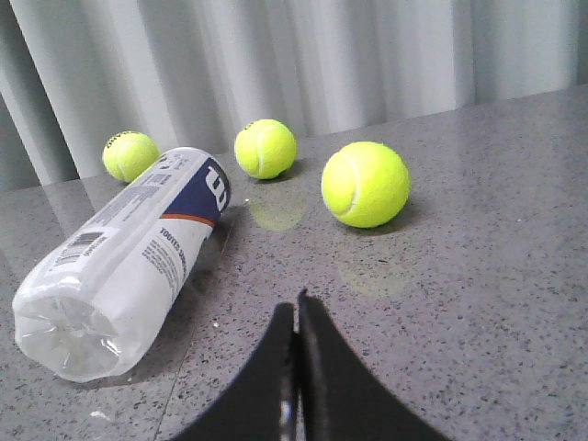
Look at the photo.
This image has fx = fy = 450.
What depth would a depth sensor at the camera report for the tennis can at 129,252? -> 0.253m
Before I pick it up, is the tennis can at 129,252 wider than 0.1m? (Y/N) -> N
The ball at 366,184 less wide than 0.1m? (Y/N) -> Y
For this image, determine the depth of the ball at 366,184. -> 0.315m
